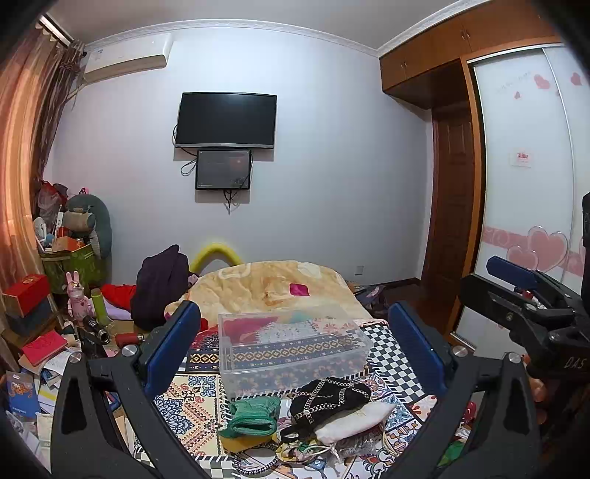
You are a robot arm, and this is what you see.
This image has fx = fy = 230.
Question: Find the real distance, not the image one, between pixel (x=342, y=188) and the green knit at (x=254, y=415). (Unit: metres) No need to be exact. It may not be in the frame, in which case answer absent.
Answer: approximately 1.8 metres

Question: Between pixel (x=389, y=184) and the yellow blanket at (x=272, y=284), how far is it (metres)? No need to be exact. It may not be in the frame, in which case answer absent.
Answer: approximately 1.6 metres

Question: Less than 2.7 metres from the camera: is that where pixel (x=222, y=104) is?
Answer: yes

Question: In this picture, how far from the camera is pixel (x=233, y=262) (metres)? No need to be exact.
Answer: approximately 1.7 metres

